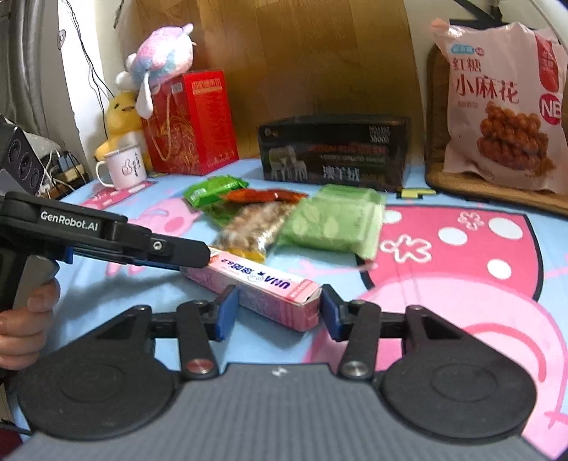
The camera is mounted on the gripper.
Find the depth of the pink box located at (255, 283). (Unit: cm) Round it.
approximately 14 cm

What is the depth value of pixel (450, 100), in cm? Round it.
approximately 28 cm

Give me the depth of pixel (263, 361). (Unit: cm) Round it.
approximately 13 cm

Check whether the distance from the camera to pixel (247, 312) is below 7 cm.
no

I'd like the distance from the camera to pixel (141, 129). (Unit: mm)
approximately 536 mm

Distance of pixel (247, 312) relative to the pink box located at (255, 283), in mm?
approximately 33 mm

